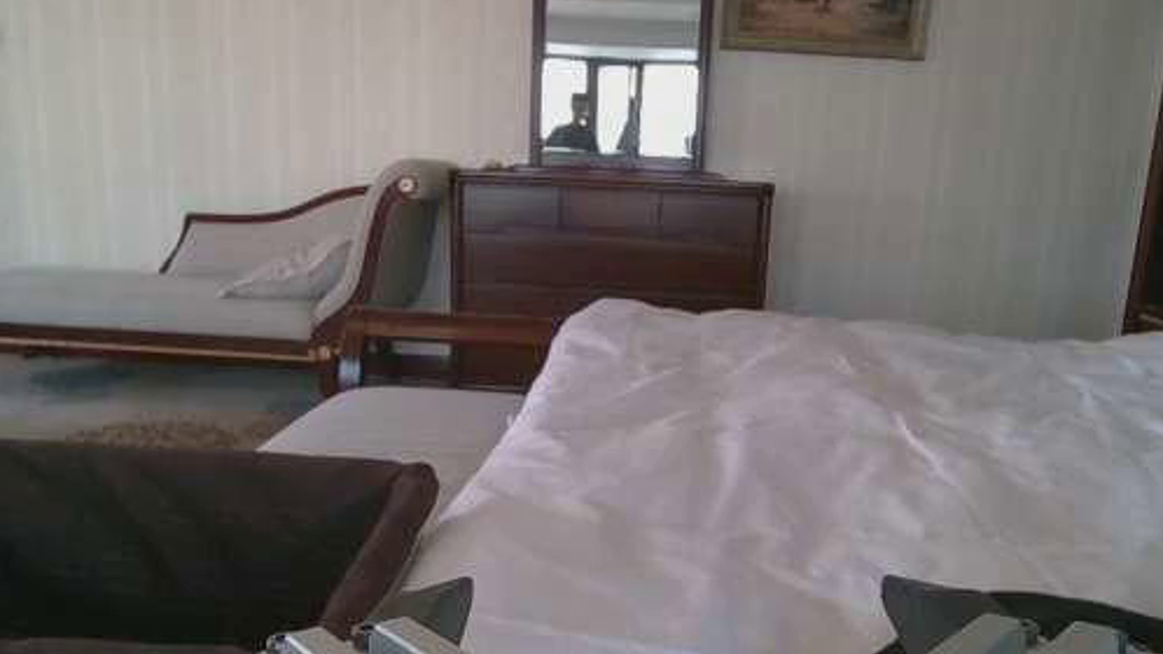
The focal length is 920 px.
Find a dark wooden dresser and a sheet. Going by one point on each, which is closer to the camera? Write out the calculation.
Dark wooden dresser: pixel (545, 239), depth ≈ 321.2 cm
Sheet: pixel (701, 496), depth ≈ 79.3 cm
Comparison: 79.3 < 321.2
Answer: sheet
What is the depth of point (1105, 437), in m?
1.054
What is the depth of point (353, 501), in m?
0.706
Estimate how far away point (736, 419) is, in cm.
104.2
